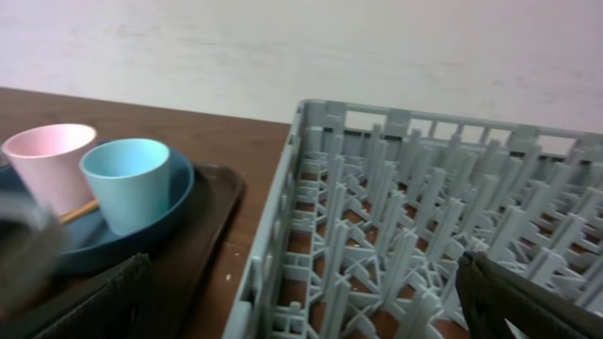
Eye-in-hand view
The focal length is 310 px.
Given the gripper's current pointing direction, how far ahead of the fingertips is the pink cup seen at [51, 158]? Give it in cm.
18.6 centimeters
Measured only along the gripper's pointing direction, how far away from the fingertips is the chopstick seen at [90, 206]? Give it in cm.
18.7 centimeters
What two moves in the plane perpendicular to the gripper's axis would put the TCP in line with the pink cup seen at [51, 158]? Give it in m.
Left: 0.231 meters; down: 0.037 meters
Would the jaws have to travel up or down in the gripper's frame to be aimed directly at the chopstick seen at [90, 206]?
Down
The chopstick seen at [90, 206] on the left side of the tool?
Yes
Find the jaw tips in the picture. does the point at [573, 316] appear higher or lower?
Lower
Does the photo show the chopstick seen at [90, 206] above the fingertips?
Yes
